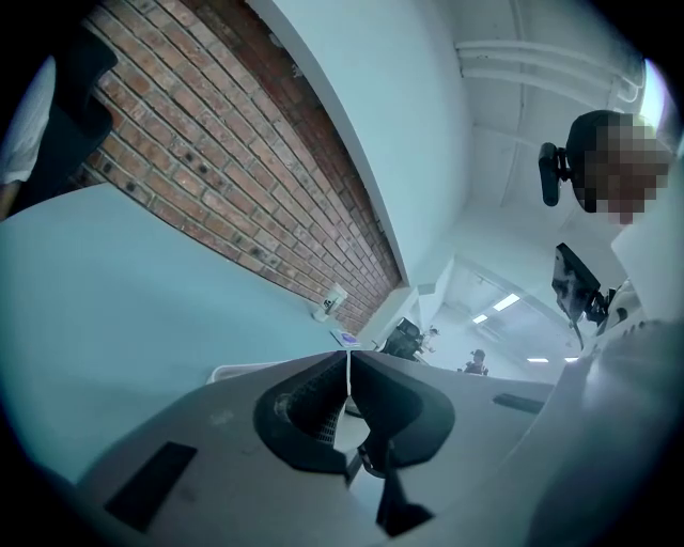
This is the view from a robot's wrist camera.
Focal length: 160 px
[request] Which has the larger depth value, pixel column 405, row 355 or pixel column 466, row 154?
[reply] pixel column 405, row 355
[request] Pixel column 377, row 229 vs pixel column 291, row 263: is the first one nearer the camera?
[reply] no
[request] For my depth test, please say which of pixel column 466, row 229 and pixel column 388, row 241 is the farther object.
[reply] pixel column 466, row 229
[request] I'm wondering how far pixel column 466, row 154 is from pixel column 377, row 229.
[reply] 1.38 meters
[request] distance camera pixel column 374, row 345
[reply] 1.68 meters
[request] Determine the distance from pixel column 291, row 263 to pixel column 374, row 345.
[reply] 1.38 meters
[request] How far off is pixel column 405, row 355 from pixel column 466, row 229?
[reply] 1.83 meters
